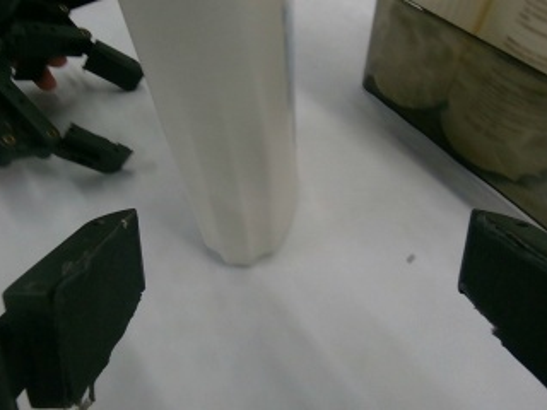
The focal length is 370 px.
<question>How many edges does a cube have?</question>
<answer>A cube has twelve edges.</answer>
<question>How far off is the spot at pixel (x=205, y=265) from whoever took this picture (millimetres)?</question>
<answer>208mm.</answer>
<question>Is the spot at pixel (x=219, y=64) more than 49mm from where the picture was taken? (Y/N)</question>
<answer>Y.</answer>
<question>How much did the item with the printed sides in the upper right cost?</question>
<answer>Can't tell from the photo.</answer>
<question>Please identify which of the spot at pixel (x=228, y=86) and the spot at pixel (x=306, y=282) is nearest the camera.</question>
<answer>The spot at pixel (x=228, y=86).</answer>
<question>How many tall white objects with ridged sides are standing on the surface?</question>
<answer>There is one.</answer>
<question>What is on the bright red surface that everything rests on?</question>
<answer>The surface is actually white, and it holds a tall pale object and a box-like item with printing on it.</answer>
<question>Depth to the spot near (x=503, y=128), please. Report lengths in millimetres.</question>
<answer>199mm.</answer>
